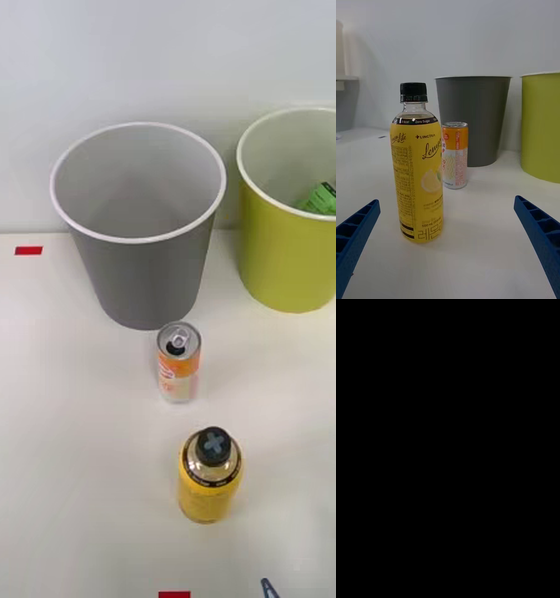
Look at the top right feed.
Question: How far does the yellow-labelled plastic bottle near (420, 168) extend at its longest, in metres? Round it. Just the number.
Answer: 0.21

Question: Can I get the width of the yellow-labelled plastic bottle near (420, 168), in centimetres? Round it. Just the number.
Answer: 6

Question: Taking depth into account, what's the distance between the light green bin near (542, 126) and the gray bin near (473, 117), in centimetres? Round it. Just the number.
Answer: 15

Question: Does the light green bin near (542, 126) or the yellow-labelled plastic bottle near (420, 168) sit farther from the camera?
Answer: light green bin

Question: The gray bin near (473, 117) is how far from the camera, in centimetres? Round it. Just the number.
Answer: 44

